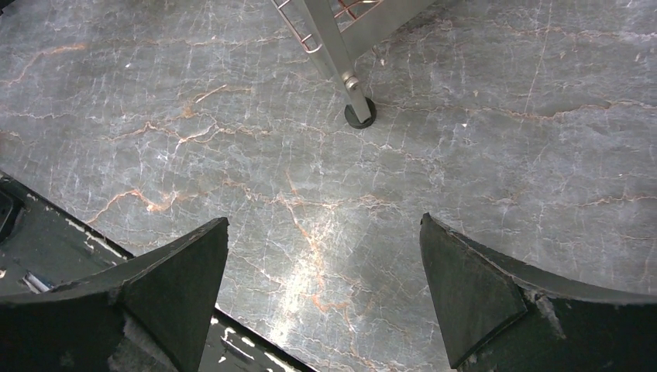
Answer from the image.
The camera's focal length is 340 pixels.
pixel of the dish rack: <331, 47>
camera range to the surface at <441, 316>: 12 cm.
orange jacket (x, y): Not in this picture.
